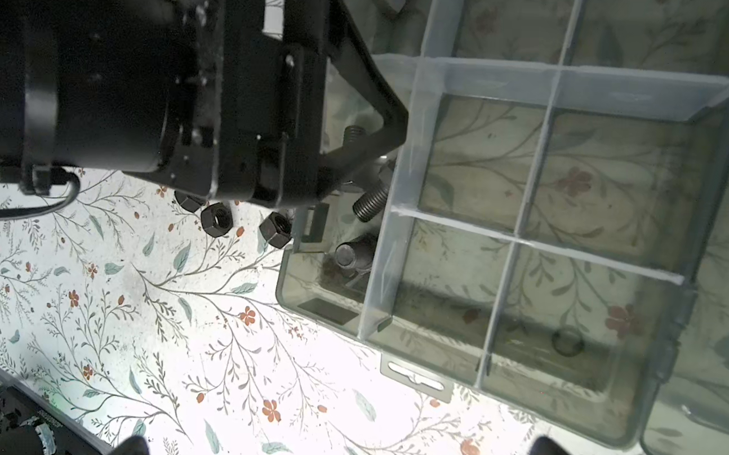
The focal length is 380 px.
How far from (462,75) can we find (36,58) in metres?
0.18

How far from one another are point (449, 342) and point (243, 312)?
0.560 feet

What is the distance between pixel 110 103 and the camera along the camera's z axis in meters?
0.10

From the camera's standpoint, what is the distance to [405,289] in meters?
0.26

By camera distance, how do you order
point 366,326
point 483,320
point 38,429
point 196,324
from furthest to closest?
point 38,429 → point 196,324 → point 483,320 → point 366,326

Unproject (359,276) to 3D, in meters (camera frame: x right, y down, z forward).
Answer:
(-0.005, 0.033, 0.271)

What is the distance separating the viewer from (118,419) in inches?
14.63

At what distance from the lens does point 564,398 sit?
0.21m

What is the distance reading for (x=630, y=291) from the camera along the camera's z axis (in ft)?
0.69

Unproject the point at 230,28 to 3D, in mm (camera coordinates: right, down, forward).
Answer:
(-37, -51, 104)

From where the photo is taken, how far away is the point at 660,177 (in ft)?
0.69

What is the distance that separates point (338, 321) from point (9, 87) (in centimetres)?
18.4

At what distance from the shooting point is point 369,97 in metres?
0.16

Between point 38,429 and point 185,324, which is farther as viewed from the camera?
point 38,429

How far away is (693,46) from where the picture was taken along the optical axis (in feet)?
0.68

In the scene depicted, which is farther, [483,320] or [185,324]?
[185,324]

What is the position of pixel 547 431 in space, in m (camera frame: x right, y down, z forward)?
(0.106, 0.113, 0.226)

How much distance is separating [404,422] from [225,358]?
0.529ft

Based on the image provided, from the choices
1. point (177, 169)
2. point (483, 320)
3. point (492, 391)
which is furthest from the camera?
point (483, 320)

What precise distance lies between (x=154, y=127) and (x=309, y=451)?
25.7 centimetres

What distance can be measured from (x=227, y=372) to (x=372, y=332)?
0.541 ft

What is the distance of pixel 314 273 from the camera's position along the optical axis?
273mm

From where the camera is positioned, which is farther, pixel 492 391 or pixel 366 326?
pixel 366 326
